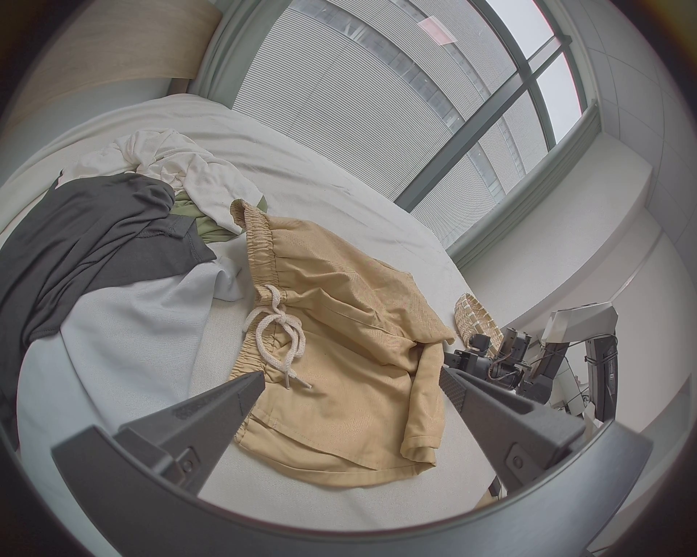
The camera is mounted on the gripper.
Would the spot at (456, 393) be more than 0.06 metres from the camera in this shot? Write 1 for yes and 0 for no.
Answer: 1
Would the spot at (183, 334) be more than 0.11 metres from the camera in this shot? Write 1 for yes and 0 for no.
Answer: 1
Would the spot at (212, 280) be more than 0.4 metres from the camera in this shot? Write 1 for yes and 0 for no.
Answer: 0
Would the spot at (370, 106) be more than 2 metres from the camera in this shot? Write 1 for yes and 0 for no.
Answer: 0
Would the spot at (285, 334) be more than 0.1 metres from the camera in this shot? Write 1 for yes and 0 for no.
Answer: 1
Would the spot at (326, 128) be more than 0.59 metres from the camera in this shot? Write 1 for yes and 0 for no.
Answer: 1
